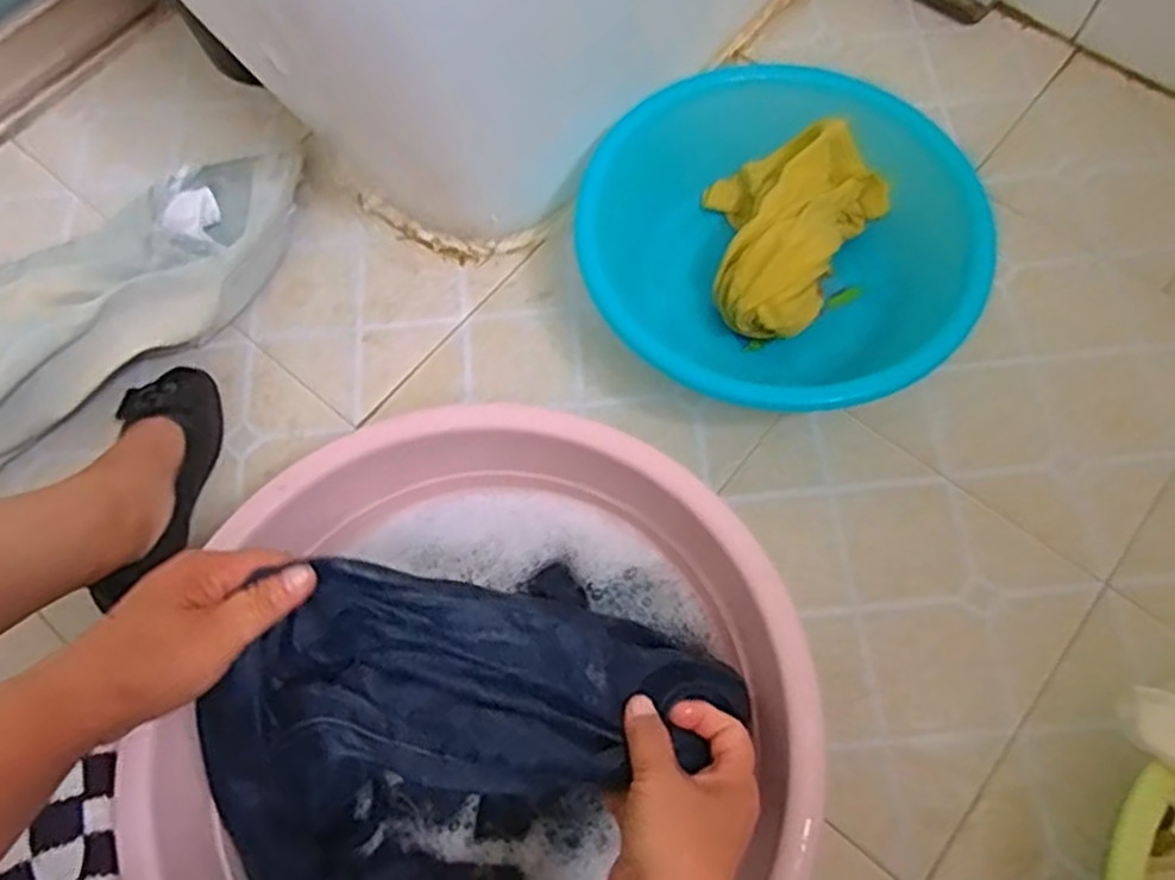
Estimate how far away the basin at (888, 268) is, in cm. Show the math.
Edge pixels: (572, 236), (996, 236)
Physical span ≈ 39.8 cm
Span in the image = 996 - 572 = 424 px
Focal length ≈ 810 px
Distance = focal length · physical span / span in the image = 810 · 39.8 / 424 = 76.0 cm
